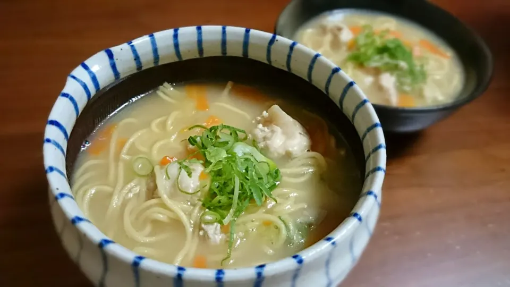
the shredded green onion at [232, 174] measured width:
39 millimeters
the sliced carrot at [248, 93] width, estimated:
7 millimeters
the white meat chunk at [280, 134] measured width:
20 millimeters
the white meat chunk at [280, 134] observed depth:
316 millimeters
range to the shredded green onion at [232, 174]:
288 millimeters
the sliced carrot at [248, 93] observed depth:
345 millimeters
